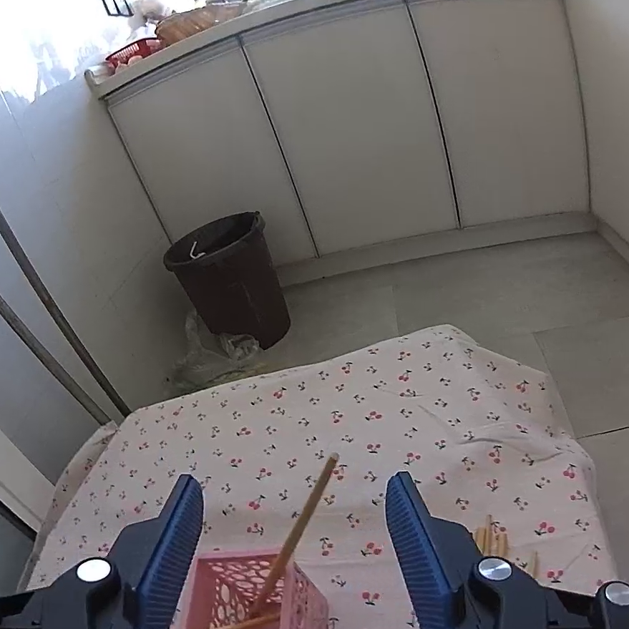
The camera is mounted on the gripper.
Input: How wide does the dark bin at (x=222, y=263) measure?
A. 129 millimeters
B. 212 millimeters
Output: B
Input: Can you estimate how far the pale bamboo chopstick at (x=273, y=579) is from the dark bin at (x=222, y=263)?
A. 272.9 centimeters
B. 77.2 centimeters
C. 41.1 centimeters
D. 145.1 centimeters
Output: B
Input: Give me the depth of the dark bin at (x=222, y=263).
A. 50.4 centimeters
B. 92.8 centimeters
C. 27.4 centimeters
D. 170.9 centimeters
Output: B
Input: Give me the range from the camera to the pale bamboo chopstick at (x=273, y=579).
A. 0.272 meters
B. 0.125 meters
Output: A
